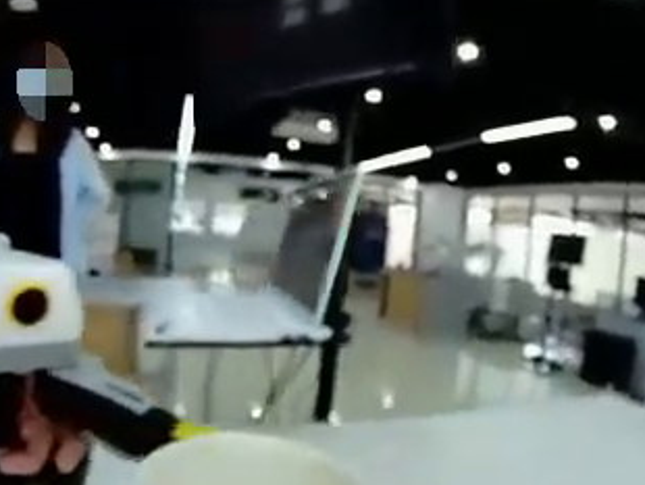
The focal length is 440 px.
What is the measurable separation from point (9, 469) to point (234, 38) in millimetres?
820

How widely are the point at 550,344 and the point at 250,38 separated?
5.009 m

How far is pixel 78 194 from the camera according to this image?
1.142 m

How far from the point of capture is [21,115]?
92.3 cm

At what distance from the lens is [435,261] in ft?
18.210

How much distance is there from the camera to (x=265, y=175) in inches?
229.94

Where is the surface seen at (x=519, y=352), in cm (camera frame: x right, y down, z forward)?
(239.7, 119.2, 481.5)

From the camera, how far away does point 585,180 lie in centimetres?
494.9

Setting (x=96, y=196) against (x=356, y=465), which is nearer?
(x=356, y=465)

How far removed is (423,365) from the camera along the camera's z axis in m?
4.002

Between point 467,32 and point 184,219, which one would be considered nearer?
point 467,32

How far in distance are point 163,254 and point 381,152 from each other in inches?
126.30

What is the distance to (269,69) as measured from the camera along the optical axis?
73.6 centimetres

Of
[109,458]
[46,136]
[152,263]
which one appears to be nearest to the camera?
[109,458]

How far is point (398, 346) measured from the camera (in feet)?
15.325

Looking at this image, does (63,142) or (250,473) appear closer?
(250,473)

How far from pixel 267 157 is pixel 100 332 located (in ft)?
14.830

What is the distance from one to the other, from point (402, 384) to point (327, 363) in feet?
9.421

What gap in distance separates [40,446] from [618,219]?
595.2cm

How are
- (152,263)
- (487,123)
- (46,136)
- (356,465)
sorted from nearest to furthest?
1. (356,465)
2. (46,136)
3. (487,123)
4. (152,263)

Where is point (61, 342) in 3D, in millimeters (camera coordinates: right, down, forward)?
(-143, 51, 207)

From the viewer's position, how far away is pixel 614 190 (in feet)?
15.355

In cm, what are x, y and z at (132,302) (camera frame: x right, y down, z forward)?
(-82.3, 24.5, 177.6)
